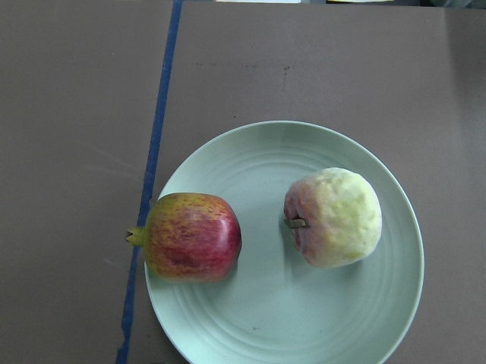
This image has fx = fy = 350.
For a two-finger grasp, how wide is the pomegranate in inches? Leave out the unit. 3.6
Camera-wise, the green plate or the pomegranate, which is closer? pomegranate
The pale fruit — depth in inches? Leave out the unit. 9.9
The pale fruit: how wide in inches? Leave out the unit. 2.8
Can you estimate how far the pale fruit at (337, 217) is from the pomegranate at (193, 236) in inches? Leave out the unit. 4.1
